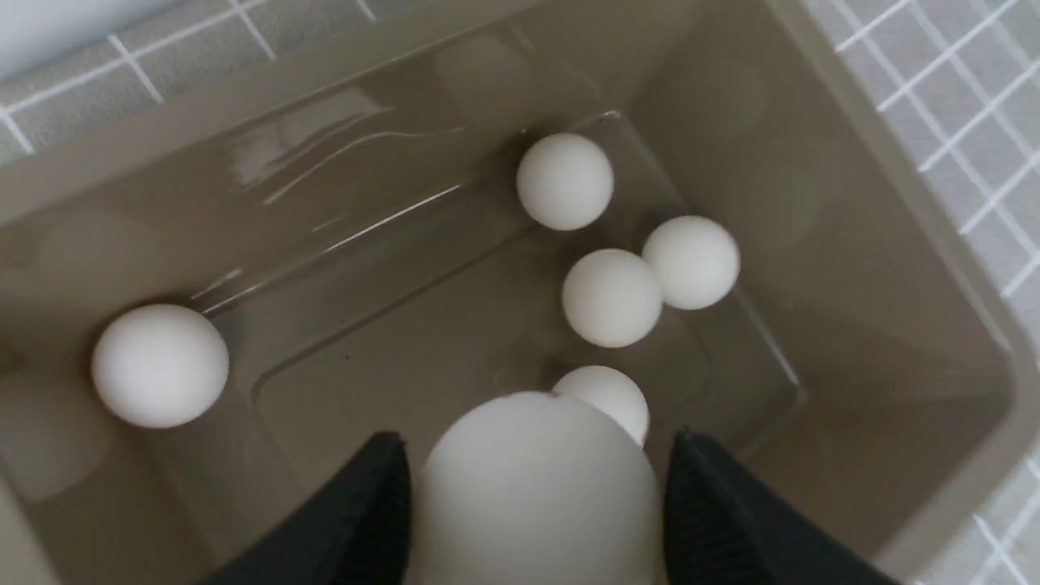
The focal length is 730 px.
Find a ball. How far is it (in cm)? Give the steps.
Position in the image: (160, 360)
Edge pixels: (160, 305), (160, 427)
Span in the image = 427 - 305 = 122 px
Real span ~ 4.1 cm
Distance = focal length * real span / span in the image = 730 * 4.1 / 122 = 24.5 cm
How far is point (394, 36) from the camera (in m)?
0.215
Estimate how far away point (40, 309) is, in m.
0.211
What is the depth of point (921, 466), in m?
0.262
